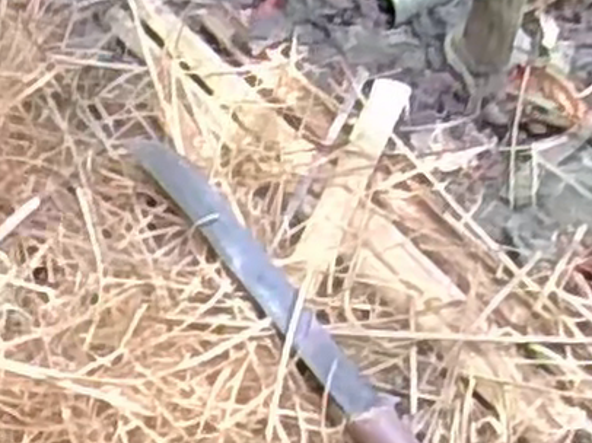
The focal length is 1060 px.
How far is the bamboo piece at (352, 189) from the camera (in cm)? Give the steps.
Edge pixels: (397, 80), (305, 275)
Real span ≈ 17.4 cm
Span in the image = sqrt((397 - 305)^2 + (275 - 80)^2) = 216 px
Distance = focal length * real span / span in the image = 1060 * 17.4 / 216 = 85.4 cm
